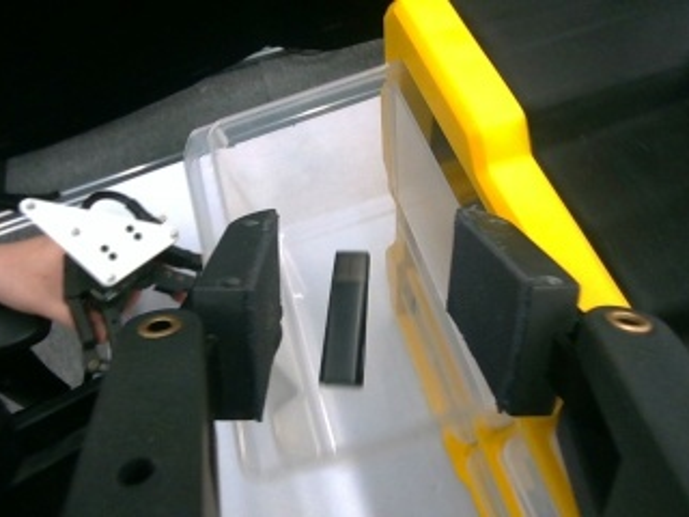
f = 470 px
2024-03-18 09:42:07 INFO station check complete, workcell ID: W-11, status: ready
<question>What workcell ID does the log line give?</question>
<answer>W-11</answer>
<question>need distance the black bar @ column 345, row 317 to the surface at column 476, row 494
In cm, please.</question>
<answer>about 22.3 centimetres</answer>
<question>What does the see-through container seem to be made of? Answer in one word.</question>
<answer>Plastic</answer>
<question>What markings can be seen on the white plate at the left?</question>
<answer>The white plate has several small dark holes or dots on it.</answer>
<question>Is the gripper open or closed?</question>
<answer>It is open</answer>
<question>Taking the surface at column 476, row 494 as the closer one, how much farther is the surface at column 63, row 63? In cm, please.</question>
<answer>about 79.6 centimetres</answer>
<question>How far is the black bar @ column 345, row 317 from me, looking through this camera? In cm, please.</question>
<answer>about 20.2 centimetres</answer>
